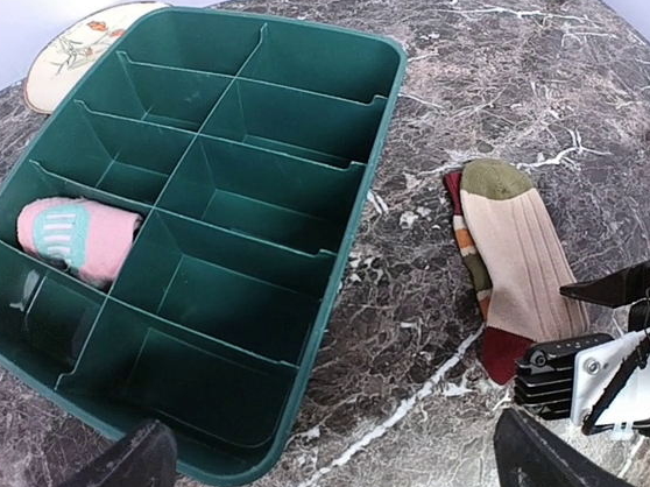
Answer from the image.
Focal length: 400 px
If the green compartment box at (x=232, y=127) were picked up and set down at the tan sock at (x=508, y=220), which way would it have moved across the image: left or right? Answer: right
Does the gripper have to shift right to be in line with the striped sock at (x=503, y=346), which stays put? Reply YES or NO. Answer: YES
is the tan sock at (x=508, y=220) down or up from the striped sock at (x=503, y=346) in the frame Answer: up
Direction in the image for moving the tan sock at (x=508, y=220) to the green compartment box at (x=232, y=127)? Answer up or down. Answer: up
